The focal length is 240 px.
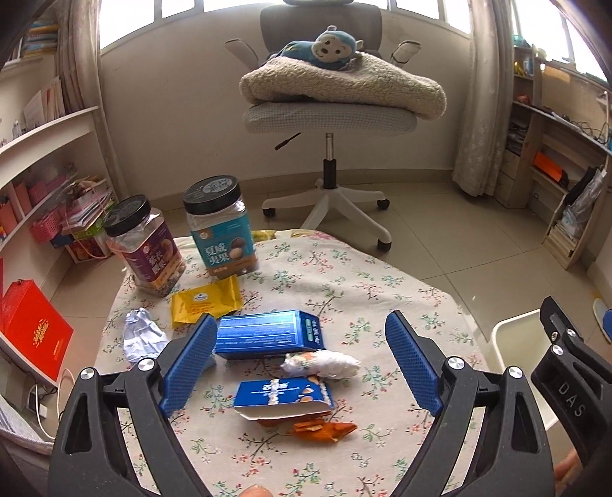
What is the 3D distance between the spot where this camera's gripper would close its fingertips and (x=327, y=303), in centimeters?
22.9

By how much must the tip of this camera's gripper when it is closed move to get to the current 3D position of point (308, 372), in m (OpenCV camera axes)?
(0.009, 0.102, 0.118)

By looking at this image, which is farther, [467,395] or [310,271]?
[310,271]

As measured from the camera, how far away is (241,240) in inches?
14.32

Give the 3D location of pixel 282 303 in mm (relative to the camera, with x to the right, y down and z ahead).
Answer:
(-29, 76, 356)

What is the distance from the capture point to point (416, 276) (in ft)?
2.39

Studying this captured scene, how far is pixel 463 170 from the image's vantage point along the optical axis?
108.1cm

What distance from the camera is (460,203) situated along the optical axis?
1104 millimetres

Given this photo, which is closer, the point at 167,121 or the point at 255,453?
the point at 255,453

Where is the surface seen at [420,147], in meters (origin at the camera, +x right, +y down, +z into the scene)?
(0.715, -0.637, 1.190)

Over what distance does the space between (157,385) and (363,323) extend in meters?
0.30

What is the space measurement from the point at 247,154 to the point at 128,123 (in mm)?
698

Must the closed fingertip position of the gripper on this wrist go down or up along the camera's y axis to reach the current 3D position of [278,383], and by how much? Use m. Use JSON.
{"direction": "down", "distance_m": 0.115}

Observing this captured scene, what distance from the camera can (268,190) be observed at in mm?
1257

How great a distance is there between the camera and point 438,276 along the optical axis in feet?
2.37

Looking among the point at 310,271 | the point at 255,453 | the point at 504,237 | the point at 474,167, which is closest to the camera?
the point at 255,453

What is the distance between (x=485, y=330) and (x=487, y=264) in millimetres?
337

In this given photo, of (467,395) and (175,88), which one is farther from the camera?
(175,88)

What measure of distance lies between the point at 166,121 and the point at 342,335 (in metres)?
1.22

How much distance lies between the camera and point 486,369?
0.23 m

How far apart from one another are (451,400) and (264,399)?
211 mm

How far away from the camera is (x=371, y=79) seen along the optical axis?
1.407ft

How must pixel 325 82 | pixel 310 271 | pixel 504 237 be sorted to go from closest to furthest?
1. pixel 310 271
2. pixel 325 82
3. pixel 504 237

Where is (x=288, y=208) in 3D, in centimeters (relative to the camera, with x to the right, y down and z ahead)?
(-6.0, -20.9, 109.2)

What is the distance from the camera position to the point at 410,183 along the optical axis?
1285 millimetres

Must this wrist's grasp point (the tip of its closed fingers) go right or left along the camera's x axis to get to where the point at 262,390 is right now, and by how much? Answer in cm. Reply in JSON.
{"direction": "left", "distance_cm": 4.3}

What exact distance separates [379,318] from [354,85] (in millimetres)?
503
